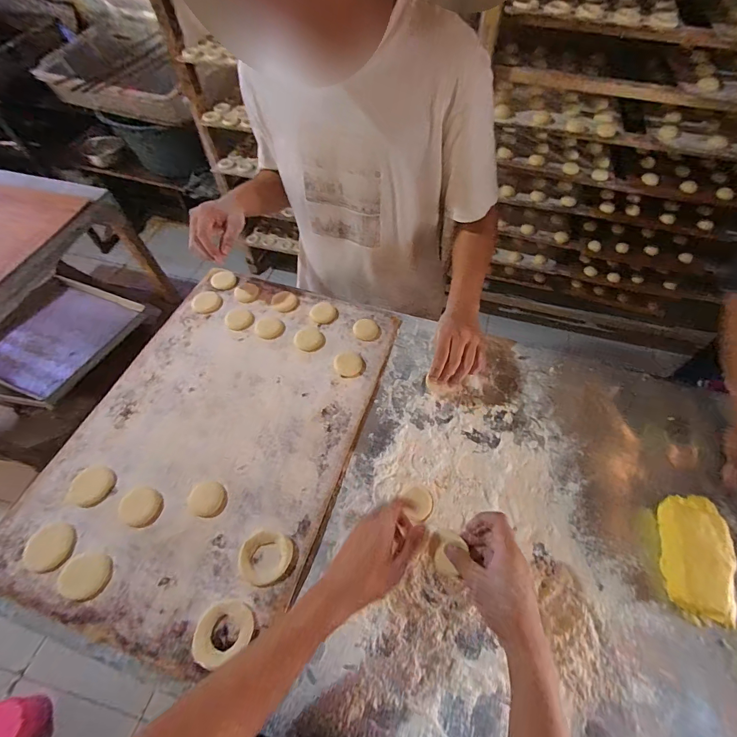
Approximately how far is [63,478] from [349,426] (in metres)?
0.433

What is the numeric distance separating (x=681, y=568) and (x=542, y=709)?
0.959 feet

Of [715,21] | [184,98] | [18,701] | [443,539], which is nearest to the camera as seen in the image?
[443,539]

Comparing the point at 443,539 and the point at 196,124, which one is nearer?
the point at 443,539

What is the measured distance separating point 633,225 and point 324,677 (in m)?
1.639

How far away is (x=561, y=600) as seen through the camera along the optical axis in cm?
49.3

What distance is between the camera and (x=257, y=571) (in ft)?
1.735

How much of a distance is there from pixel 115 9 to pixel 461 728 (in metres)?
2.794

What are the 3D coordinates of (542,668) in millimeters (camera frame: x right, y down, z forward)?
(166, 283, 360)

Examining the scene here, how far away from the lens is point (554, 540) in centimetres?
53.3

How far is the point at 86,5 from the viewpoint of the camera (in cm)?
174.8

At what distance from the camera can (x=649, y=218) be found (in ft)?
4.240

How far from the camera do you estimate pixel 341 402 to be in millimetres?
658

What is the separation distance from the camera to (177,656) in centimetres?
48.8

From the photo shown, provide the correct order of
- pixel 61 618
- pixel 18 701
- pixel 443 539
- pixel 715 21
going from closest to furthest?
pixel 443 539 < pixel 61 618 < pixel 715 21 < pixel 18 701

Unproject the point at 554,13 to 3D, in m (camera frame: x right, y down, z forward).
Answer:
(0.465, -0.884, 0.872)

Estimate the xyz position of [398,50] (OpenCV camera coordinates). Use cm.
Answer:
(4.3, -44.1, 50.3)

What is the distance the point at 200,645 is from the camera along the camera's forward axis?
1.601ft

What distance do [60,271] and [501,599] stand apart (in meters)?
2.114

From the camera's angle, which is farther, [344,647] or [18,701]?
[18,701]

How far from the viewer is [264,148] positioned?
754mm

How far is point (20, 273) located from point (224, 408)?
1006 mm

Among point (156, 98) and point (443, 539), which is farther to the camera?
point (156, 98)
